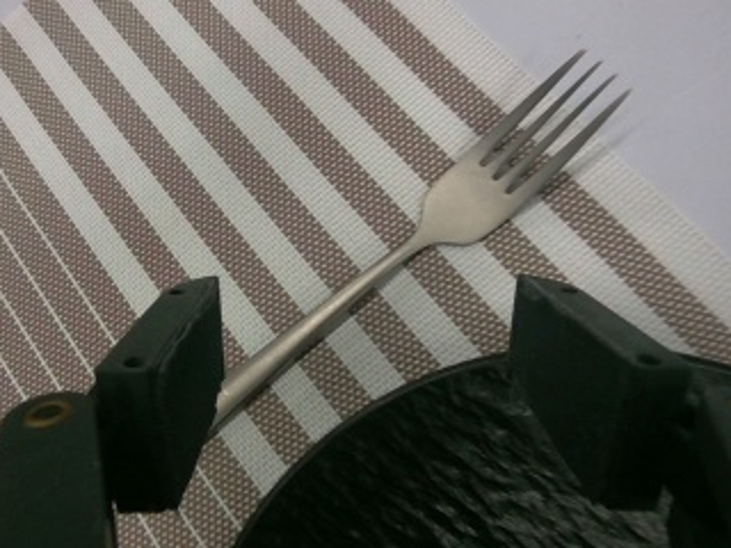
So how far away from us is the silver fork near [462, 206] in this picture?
~16.0 cm

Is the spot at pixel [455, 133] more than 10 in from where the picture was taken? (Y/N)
N

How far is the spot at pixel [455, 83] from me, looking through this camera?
~16.8 cm

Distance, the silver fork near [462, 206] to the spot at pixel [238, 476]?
~11.1 cm

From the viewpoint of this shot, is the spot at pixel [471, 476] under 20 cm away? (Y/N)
Y

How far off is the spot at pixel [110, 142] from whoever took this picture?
~17.8 cm

